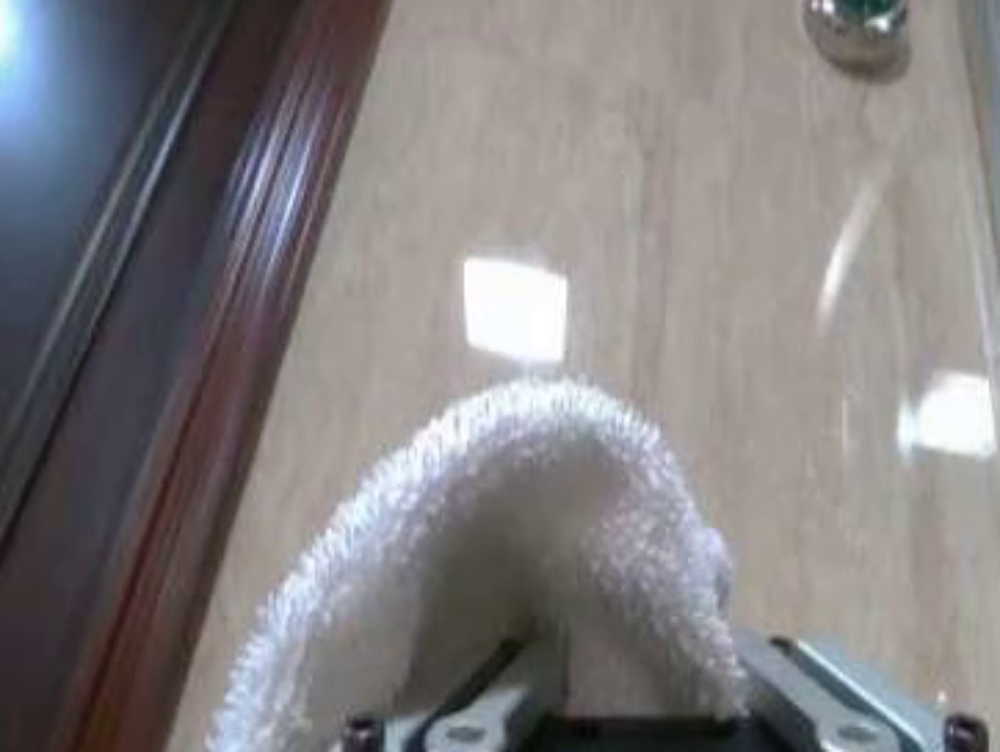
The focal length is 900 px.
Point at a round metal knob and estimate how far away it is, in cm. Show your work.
Position in the image: (857, 12)
Opposite edges: (802, 16), (907, 16)
Span in pixels = 907 - 802 = 105 px
Real span ≈ 9.4 cm
Depth = focal length * real span / span in pixels = 900 * 9.4 / 105 = 80.6 cm
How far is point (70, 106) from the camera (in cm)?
83.0
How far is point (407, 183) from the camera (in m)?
0.693
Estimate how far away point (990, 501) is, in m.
0.606
